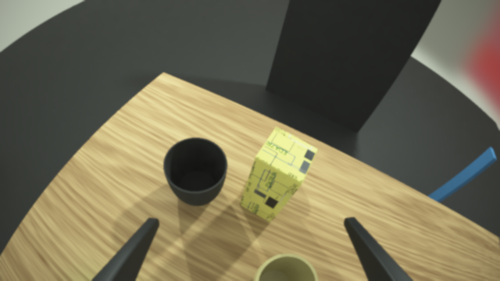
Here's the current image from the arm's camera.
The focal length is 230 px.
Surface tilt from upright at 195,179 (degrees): 90
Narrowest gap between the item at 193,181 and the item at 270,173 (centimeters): 2.3
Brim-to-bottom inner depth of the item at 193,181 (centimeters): 5.9
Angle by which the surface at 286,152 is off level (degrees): 0
